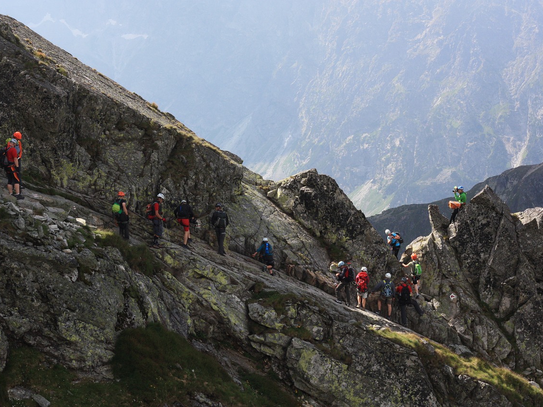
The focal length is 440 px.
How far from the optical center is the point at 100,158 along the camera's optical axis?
33.1 m

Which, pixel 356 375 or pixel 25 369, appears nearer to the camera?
pixel 25 369

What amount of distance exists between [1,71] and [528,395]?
43.4m

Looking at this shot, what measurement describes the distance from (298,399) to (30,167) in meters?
22.6

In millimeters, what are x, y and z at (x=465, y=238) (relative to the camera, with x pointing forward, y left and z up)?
(46072, -20326, -3687)

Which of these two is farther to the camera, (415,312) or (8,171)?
(415,312)

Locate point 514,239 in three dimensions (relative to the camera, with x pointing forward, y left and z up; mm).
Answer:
(44955, -24903, -3700)

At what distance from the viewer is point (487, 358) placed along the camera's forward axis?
39.1 meters

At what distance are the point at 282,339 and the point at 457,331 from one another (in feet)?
70.6

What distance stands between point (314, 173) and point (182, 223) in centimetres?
1865

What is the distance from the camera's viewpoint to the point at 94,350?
19.8 meters

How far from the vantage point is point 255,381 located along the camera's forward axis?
2465 centimetres

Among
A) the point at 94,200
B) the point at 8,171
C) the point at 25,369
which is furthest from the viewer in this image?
the point at 94,200

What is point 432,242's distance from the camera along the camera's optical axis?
4674 cm

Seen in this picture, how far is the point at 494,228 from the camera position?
4541cm

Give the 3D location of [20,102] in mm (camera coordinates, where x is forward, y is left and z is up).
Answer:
(30380, 17156, 6872)

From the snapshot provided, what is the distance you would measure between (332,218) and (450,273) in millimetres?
13557

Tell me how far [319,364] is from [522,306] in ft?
87.2

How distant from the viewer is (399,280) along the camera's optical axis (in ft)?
142

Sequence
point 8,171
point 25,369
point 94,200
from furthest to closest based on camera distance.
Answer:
1. point 94,200
2. point 8,171
3. point 25,369

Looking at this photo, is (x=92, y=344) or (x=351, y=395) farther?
(x=351, y=395)

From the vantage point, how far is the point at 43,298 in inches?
776

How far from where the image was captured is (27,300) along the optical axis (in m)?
19.3
